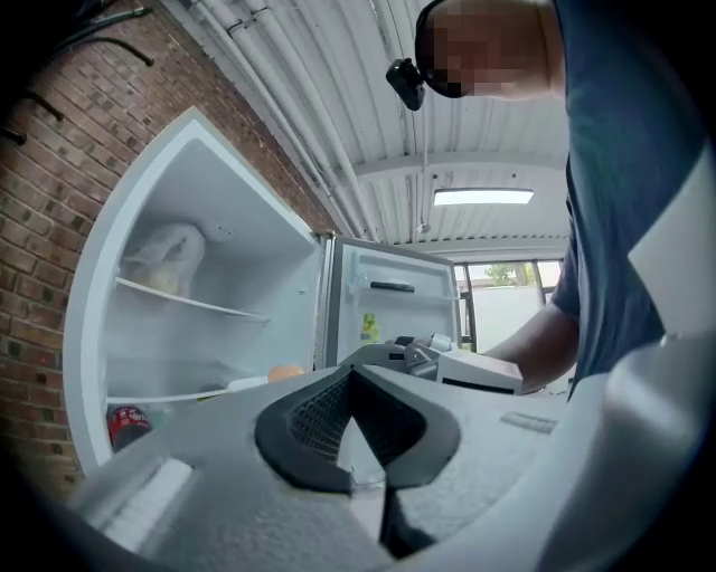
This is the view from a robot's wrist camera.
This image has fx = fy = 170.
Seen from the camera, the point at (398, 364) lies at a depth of 15.3 centimeters.
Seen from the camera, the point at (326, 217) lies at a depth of 198.9 centimeters.
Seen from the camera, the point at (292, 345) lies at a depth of 45.1 centimeters.
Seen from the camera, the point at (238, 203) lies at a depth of 30.5 centimeters.
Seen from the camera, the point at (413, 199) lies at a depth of 218.5 centimeters.
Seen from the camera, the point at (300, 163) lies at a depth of 135.4 centimeters.
